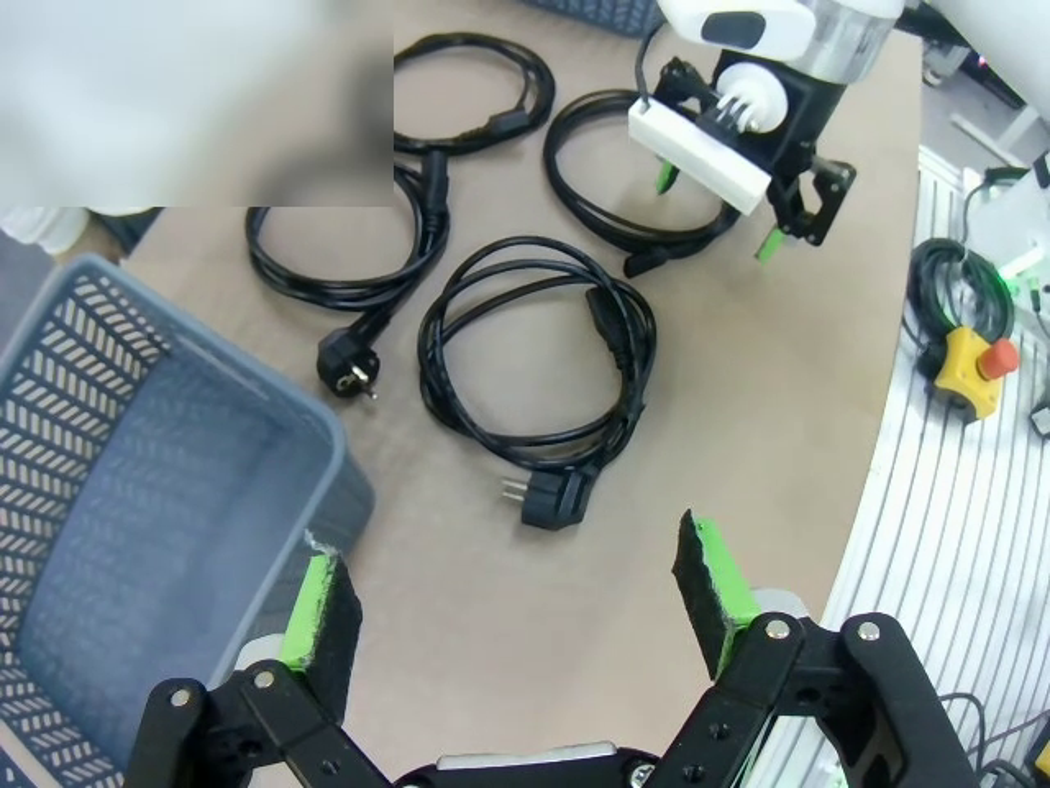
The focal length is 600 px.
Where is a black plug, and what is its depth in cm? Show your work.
Pixel: (555, 496)
Opposite edges: (550, 472), (555, 529)
Apparent size = sqrt((555 - 550)**2 + (529 - 472)**2) = 57 px
Physical size ~ 3.4 cm
Distance from the camera = focal length * physical size / apparent size = 600 * 3.4 / 57 = 35.8 cm
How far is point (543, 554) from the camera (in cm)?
36.1
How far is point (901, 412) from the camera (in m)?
0.561
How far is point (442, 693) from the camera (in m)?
0.331
